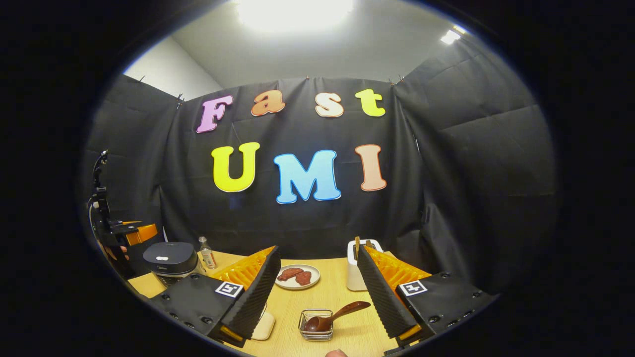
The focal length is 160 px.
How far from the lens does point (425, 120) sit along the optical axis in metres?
0.781

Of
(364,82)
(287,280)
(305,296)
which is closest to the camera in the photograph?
(305,296)

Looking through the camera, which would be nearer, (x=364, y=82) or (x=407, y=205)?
(x=407, y=205)

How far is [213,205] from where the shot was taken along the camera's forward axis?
0.857 m

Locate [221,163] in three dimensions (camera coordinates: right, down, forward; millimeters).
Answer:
(-626, -131, 886)

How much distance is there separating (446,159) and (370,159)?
0.489m

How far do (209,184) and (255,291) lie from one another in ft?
3.455

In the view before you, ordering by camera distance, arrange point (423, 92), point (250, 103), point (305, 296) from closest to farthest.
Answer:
point (305, 296), point (423, 92), point (250, 103)

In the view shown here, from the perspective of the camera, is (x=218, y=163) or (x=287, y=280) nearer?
(x=287, y=280)

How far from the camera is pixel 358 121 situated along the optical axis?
3.327ft

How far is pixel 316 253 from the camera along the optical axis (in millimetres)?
894

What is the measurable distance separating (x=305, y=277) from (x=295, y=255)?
1.165ft

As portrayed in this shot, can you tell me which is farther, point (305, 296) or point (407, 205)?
point (407, 205)

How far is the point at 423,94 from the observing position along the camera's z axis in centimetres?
72.5

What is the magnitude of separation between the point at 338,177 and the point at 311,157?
0.213 metres

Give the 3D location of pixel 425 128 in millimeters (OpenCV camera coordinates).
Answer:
(688, -385, 792)

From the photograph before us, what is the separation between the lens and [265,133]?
949 millimetres

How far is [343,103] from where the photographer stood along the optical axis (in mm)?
1029

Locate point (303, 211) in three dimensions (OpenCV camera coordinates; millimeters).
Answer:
(-87, 204, 913)

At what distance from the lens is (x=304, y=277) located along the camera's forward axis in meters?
0.540

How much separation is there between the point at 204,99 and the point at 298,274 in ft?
5.424

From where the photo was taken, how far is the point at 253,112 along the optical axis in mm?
968

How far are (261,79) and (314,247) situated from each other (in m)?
3.451
